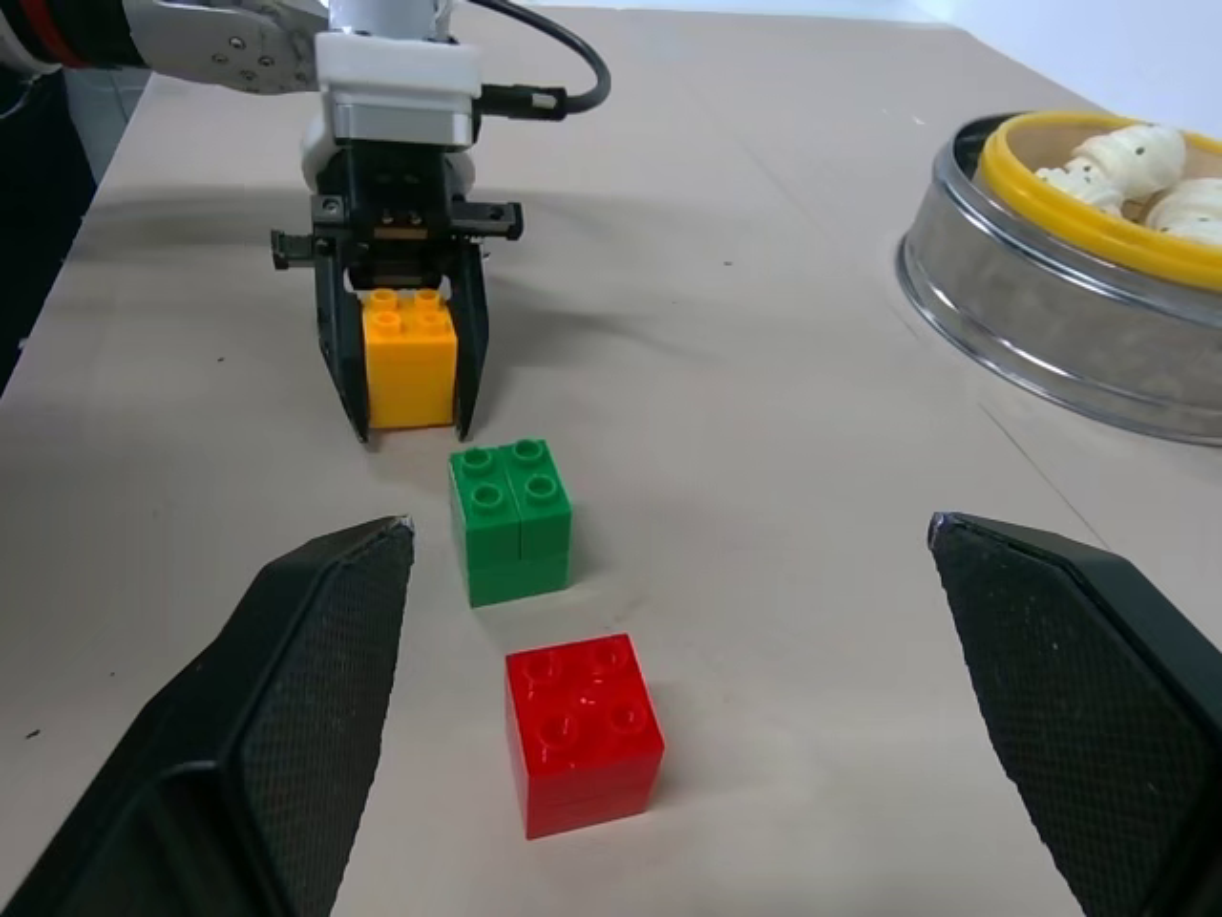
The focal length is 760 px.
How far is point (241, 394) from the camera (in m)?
0.276
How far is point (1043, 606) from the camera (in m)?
0.077
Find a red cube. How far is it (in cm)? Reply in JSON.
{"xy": [583, 730], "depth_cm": 16.5}
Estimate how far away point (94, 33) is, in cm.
29.1
